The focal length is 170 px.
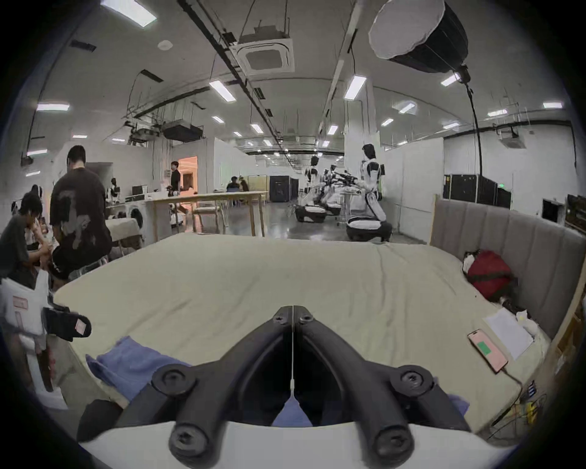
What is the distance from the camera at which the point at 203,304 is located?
45.4 centimetres

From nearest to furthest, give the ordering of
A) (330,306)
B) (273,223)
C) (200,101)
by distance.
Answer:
(330,306)
(273,223)
(200,101)

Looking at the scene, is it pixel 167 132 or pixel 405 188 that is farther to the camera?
pixel 167 132

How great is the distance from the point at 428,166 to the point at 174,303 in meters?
3.308

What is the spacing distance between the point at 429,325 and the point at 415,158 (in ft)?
10.173

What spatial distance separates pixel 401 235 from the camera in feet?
9.566

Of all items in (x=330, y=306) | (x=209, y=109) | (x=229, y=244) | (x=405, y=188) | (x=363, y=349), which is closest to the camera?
(x=363, y=349)

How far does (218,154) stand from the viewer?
6.406 metres

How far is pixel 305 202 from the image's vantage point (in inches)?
155.88

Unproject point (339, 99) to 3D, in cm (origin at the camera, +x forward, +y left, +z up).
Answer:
(541.1, -185.0, 542.3)

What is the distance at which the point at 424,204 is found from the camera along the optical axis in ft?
7.507

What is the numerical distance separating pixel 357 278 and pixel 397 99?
8054mm

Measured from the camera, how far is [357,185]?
7.402ft

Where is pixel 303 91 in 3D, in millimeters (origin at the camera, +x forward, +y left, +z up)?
(5422, -432, 5770)

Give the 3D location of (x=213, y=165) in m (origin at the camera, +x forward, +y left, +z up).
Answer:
(6.238, 3.265, 2.830)

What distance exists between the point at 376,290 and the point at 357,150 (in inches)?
233.87

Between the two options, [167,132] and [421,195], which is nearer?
[421,195]

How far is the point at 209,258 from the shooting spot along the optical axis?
0.797 metres

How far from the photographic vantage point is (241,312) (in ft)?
1.431

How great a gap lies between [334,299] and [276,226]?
324.9 centimetres

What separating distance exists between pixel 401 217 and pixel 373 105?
15.171ft

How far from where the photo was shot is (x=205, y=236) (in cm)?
117.6

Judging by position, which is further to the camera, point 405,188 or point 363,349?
point 405,188
